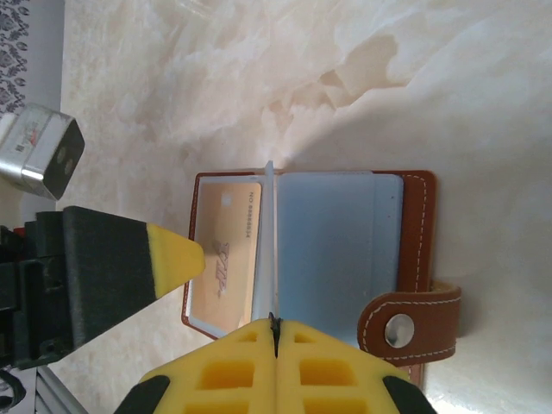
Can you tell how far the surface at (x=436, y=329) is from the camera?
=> 10.5 cm
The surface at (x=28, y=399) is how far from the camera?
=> 53.2 cm
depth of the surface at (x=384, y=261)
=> 13.4 cm
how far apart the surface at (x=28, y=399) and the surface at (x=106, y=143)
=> 45.5 cm
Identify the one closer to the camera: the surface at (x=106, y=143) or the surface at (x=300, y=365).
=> The surface at (x=300, y=365)
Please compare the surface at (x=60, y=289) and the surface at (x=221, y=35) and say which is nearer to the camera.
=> The surface at (x=60, y=289)
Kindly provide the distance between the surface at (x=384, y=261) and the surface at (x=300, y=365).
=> 7.6 cm
